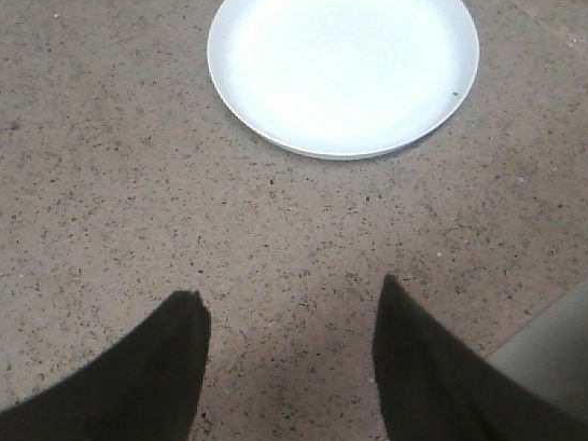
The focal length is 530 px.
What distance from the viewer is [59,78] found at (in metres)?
0.380

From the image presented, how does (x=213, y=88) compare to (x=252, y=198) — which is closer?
(x=252, y=198)

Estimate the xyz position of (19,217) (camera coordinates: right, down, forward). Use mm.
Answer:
(-171, -2, 332)

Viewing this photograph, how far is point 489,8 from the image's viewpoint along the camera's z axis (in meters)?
0.393

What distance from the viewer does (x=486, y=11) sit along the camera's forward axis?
0.391m

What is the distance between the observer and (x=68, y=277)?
0.314 meters

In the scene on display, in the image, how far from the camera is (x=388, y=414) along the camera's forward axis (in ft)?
0.366

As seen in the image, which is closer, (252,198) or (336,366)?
(336,366)

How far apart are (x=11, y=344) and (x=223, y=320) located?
4.66 inches

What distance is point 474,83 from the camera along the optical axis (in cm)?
36.3

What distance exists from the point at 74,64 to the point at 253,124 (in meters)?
0.152

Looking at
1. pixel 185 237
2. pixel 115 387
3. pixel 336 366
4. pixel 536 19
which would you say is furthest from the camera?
pixel 536 19

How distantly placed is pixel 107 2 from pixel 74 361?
0.903 feet

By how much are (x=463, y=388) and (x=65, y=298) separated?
10.93 inches

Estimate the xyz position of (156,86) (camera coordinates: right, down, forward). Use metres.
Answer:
(-0.097, -0.095, 0.372)

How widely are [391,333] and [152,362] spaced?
0.167 feet

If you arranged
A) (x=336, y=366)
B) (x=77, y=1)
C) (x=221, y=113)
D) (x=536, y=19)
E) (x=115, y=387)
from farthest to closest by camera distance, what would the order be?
1. (x=77, y=1)
2. (x=536, y=19)
3. (x=221, y=113)
4. (x=336, y=366)
5. (x=115, y=387)

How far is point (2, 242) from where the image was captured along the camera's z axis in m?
0.325

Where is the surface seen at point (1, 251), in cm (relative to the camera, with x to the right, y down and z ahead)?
(-17.7, 1.9, 32.2)

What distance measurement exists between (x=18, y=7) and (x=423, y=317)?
434 mm

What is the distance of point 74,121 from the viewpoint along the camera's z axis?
0.363 metres

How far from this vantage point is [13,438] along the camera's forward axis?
0.066 m
